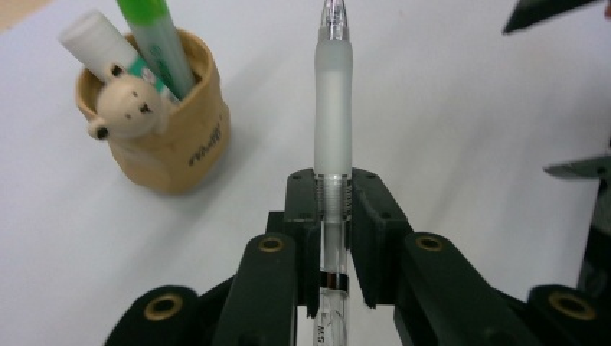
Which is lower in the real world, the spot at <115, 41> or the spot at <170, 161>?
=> the spot at <170, 161>
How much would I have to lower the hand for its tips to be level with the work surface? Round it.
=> roughly 11 cm
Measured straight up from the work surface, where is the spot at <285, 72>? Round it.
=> roughly 0 cm
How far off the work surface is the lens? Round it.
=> roughly 22 cm
